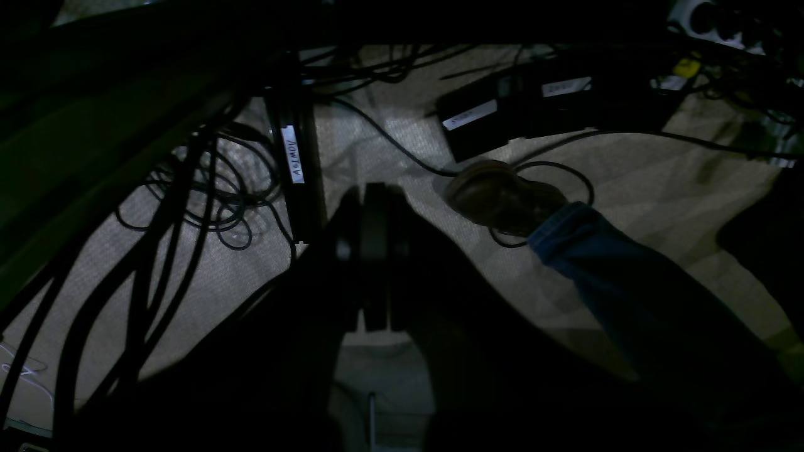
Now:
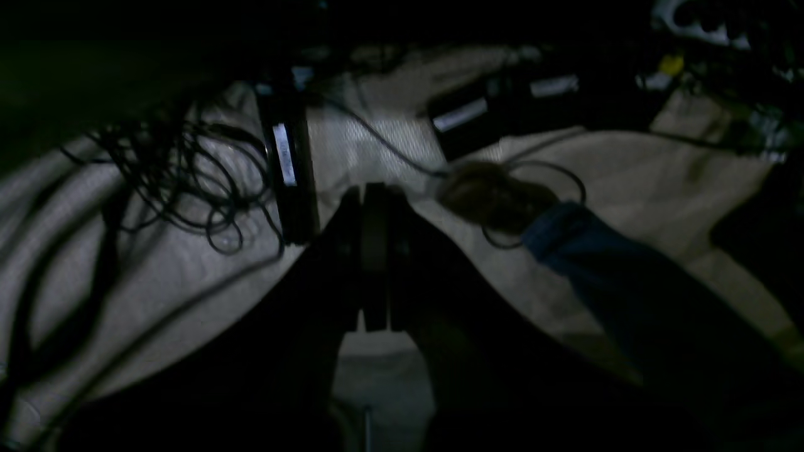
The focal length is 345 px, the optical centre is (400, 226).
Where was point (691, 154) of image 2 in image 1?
[703, 156]
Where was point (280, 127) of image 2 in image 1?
[288, 128]
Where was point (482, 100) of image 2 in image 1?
[493, 101]
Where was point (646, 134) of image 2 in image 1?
[658, 136]
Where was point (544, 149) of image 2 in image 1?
[553, 150]
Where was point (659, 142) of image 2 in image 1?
[671, 144]
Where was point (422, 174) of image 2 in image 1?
[430, 173]
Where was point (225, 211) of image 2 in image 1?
[234, 208]
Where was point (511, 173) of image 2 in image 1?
[519, 173]
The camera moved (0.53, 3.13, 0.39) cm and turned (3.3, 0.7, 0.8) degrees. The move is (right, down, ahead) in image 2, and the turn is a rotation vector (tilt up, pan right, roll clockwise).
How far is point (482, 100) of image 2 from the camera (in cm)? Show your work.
Same point in image 1: (493, 101)
Lens distortion: small
Without the rotation = (493, 101) rotated by (-3.3, -0.7, -0.8) degrees = (485, 122)
Shift in y = 122 − 100 = 22 px
Pixels from centre = 122 − 226 = -104 px
Depth = (focal length × move down − pixels from centre × move ahead) / shift = (345 × 3.13 − (-104) × 0.39) / 22 = (1079.85 − (-40.56)) / 22 = 1120.41 / 22 = 50.9 cm
